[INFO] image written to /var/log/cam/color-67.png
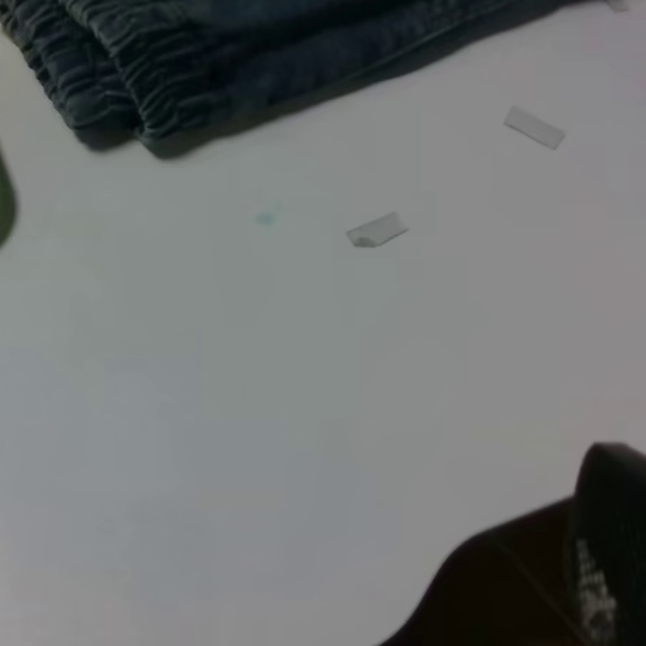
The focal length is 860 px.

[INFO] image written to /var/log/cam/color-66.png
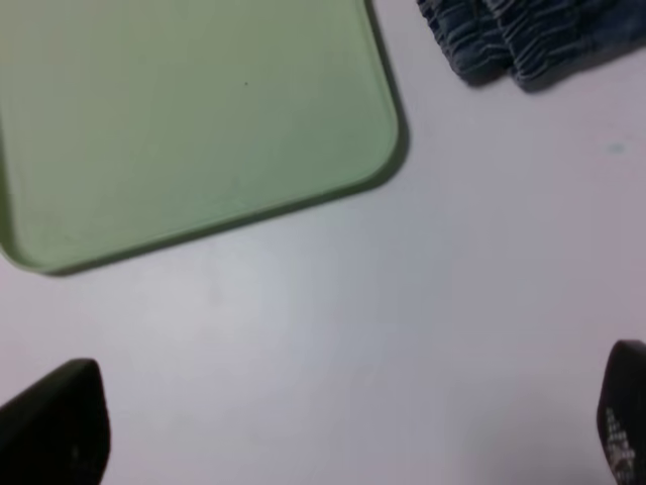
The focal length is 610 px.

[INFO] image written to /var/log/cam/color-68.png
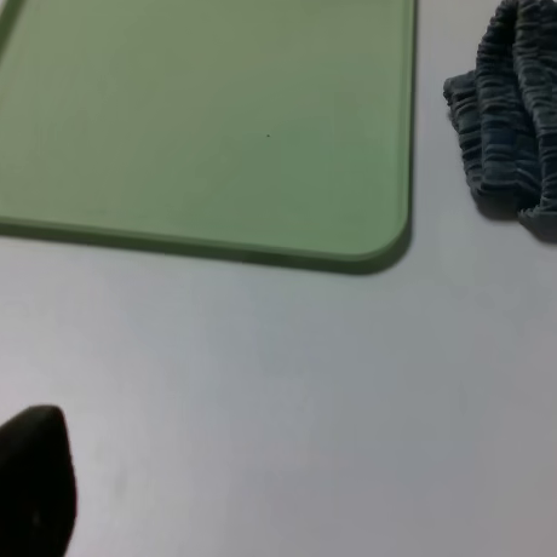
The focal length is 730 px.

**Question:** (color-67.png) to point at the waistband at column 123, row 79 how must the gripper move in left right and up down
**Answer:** left by 34 millimetres; up by 24 millimetres

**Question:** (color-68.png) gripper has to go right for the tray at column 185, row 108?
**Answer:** no

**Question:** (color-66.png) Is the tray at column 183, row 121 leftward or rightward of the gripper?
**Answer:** left

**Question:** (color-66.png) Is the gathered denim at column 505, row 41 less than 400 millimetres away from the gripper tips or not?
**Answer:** yes

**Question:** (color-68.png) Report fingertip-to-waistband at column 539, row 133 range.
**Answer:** 282 millimetres

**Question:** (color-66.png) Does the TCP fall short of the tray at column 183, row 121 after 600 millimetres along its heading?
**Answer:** no

